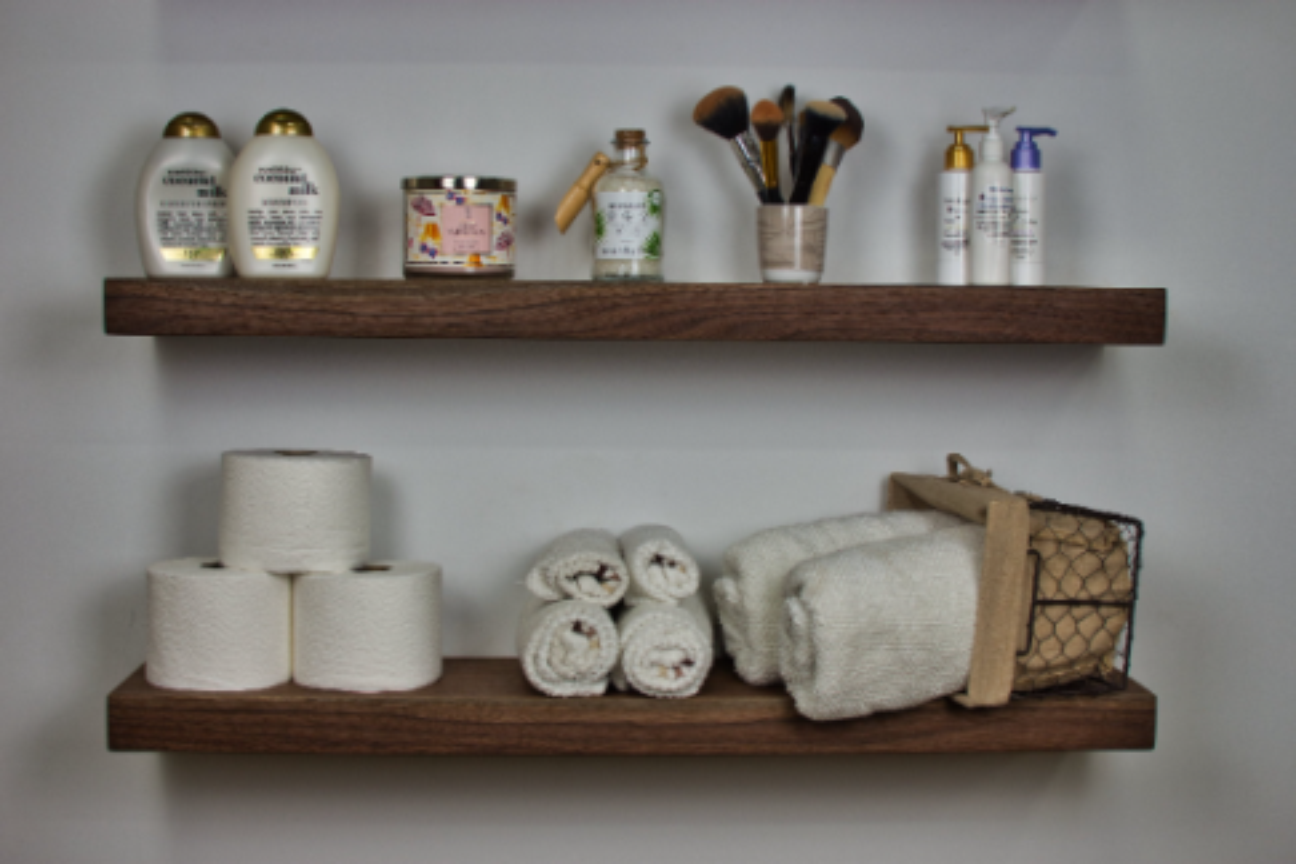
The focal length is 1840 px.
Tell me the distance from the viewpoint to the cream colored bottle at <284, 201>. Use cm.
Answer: 143.7 cm
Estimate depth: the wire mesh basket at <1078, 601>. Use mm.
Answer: 1428 mm
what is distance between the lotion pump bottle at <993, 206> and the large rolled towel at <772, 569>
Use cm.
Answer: 34.2 cm
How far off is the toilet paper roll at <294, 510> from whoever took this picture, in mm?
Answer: 1427 mm
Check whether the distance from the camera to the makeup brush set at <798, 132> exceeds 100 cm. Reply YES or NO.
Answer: YES
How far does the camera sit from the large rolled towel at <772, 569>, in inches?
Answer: 57.0 in
